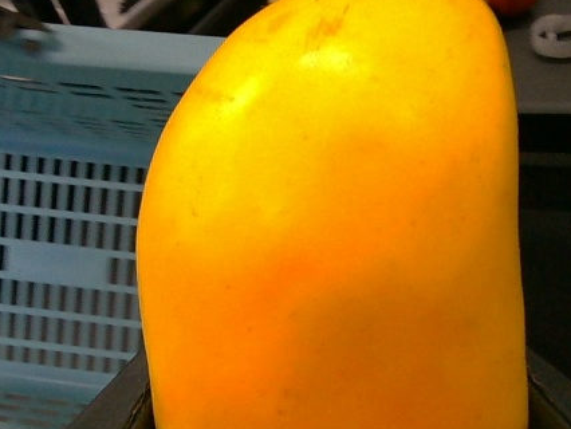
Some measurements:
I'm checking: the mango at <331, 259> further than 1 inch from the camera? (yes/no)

Yes

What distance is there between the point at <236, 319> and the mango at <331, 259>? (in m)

0.013 meters

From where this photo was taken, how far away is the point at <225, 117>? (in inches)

2.6 inches

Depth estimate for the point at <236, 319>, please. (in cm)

6.3 centimeters

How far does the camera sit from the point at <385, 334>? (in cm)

6.2 centimeters

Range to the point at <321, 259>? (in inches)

2.4 inches

